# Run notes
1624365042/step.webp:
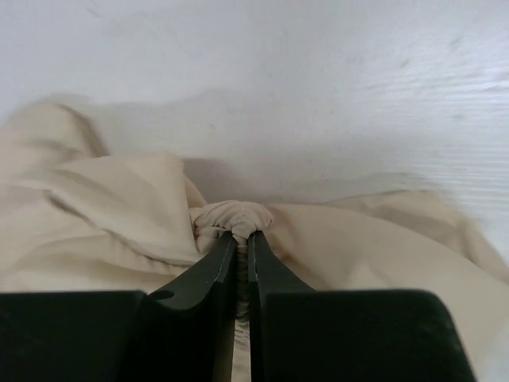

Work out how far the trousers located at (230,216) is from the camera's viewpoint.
approx. 140 mm

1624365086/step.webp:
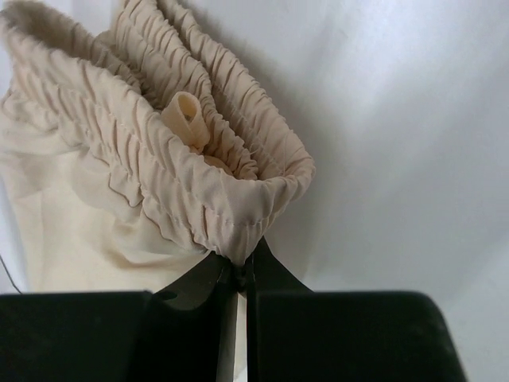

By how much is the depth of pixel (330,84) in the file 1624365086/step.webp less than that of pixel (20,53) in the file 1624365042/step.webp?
196 mm

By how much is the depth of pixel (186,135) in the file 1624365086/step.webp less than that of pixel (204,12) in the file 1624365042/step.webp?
110 mm

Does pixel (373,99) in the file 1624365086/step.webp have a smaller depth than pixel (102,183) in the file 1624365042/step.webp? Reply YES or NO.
YES

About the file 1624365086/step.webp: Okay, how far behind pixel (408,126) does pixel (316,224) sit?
approx. 41 mm

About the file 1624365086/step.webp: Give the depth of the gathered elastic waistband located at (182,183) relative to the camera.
approx. 119 mm

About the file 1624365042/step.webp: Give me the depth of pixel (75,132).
approx. 286 mm

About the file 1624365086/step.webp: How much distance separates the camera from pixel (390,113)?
approx. 122 mm

